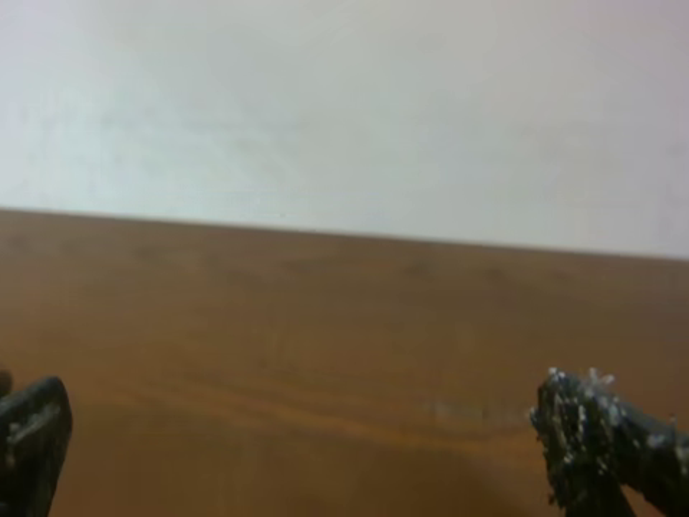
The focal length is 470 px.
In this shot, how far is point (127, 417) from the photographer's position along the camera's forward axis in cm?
32.9

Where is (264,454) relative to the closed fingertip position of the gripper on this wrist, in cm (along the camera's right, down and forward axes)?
(-4.3, 9.7, 21.3)

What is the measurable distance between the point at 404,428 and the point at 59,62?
1.995 ft

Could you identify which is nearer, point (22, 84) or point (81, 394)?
point (81, 394)

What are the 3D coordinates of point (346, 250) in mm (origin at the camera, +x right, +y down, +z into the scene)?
(1, -10, 579)

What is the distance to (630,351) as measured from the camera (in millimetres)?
425

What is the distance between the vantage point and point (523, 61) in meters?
0.513

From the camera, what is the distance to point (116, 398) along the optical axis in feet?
1.128

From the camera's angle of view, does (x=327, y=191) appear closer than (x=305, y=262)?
No

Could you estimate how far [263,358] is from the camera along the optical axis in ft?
1.291

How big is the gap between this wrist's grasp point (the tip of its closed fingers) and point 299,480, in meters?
0.226

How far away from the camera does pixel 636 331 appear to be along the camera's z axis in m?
0.451

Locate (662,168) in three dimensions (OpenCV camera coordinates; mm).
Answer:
(344, -98, 544)

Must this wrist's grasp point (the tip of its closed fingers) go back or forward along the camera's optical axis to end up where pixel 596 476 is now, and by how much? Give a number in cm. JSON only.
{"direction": "back", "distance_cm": 1.8}

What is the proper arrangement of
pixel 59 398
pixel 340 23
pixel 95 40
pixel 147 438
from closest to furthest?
pixel 59 398 < pixel 147 438 < pixel 340 23 < pixel 95 40

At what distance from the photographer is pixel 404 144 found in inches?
22.12

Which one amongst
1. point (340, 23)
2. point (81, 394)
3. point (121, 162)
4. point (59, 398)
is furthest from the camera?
point (121, 162)

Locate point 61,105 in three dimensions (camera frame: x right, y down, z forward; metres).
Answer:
(-0.386, -0.209, 0.592)

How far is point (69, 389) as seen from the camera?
1.143 feet

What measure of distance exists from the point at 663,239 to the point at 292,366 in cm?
46.6

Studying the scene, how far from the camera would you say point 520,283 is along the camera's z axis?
52.0cm

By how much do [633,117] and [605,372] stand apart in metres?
0.290

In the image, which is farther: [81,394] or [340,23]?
[340,23]

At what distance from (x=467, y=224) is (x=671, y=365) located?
254mm

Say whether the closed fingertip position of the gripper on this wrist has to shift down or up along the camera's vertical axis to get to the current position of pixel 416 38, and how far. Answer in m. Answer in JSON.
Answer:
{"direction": "up", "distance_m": 0.274}

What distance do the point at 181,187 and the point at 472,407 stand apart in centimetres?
46.3

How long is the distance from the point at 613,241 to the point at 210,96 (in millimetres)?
517
